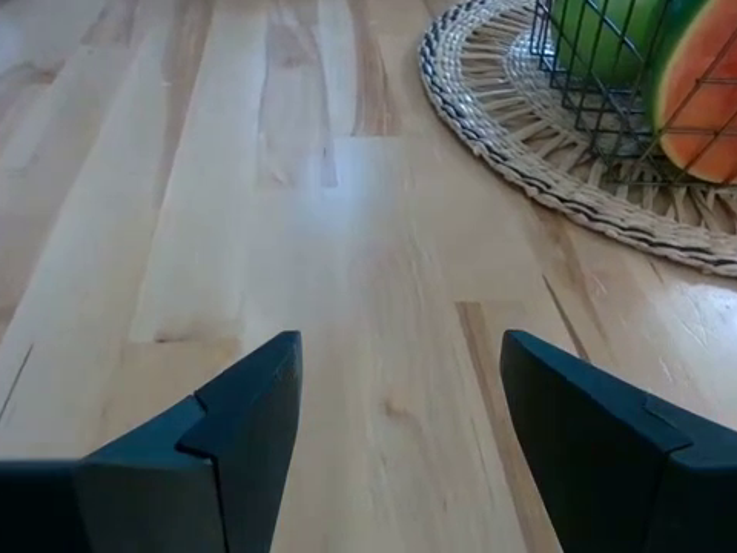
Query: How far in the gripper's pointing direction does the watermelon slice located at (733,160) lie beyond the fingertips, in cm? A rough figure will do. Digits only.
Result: 16
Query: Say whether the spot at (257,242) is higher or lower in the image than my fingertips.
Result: higher
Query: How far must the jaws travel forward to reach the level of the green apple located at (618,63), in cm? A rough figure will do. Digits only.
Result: 23
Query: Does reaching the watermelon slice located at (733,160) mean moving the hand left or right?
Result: right
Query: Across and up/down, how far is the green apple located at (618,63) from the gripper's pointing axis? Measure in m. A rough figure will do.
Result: 0.14 to the right, 0.07 up
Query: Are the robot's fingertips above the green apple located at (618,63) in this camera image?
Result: no
